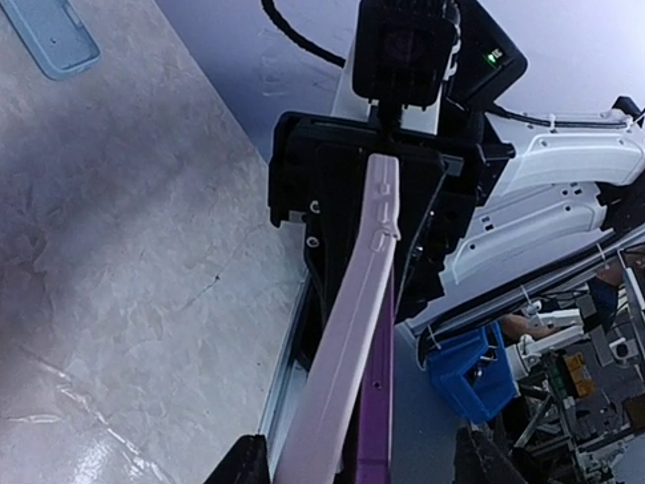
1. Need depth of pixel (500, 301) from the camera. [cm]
Roughly 74.3cm from the viewpoint.
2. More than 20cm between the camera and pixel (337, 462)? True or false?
false
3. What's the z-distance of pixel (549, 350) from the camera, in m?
Roughly 1.264m.
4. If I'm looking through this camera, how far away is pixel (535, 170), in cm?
I'd estimate 36.3cm.
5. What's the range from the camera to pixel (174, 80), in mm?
Maybe 492mm.
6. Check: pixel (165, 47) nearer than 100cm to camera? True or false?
true
